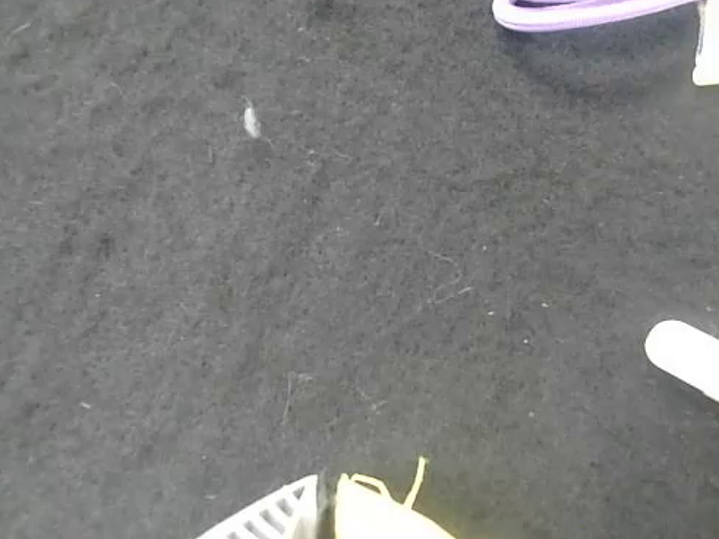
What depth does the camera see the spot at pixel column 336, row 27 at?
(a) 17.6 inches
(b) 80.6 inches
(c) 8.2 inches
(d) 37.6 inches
(c)
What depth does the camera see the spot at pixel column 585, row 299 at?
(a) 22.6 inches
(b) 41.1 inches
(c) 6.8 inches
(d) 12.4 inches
(c)
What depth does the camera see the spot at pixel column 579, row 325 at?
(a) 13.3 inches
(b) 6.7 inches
(b)
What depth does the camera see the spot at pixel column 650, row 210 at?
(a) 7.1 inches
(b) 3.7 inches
(a)
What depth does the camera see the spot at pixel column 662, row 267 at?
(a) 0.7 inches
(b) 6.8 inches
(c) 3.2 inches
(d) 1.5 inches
(b)
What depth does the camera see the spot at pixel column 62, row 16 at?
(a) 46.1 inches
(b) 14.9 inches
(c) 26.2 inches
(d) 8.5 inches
(d)
